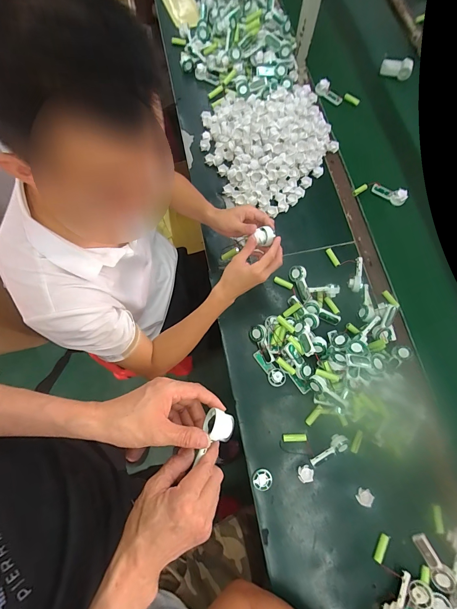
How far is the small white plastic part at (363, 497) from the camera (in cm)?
63.1
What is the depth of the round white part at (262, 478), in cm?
64.6
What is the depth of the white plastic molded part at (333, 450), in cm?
65.1
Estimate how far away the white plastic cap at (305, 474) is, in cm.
64.8
